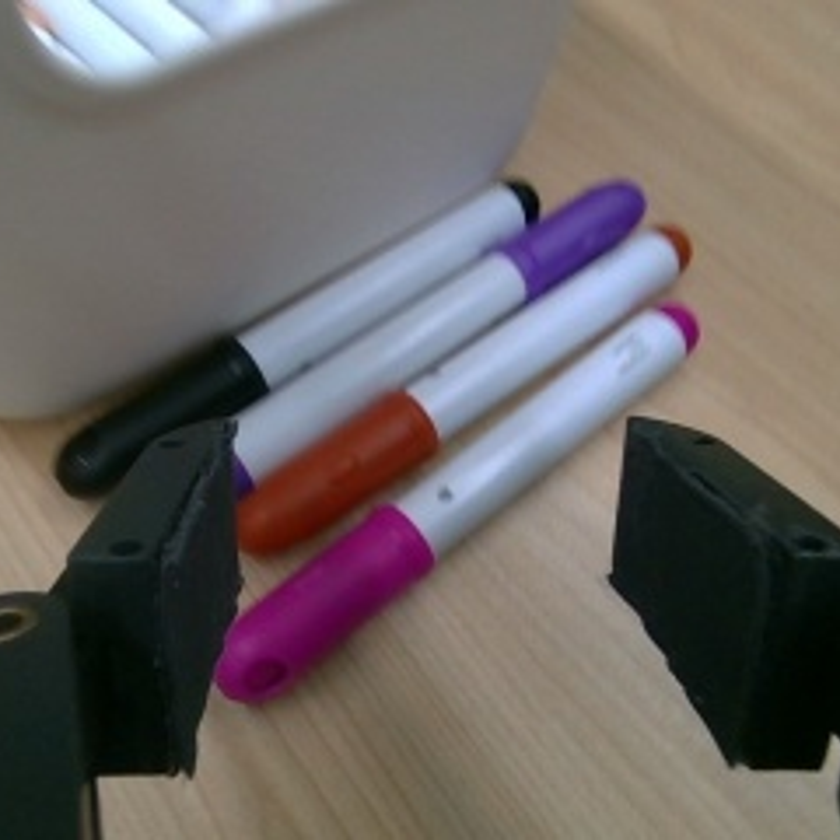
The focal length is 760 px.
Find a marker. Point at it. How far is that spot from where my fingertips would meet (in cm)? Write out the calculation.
Where the fingertips would meet: pixel (423, 464), depth ≈ 11.2 cm
Marker: pixel (299, 621), depth ≈ 14.2 cm
Ahead = object depth - fingertip depth = 14.2 - 11.2 = 3.0 cm
Right of the fingertips ≈ -2.1 cm
Down from the fingertips ≈ 3.1 cm
Distance = √(ahead² + right² + down²) = √(3.0² + (-2.1)² + 3.1²) = 4.8 cm
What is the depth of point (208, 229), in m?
0.136
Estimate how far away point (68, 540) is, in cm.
16.0
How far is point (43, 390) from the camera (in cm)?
14.9
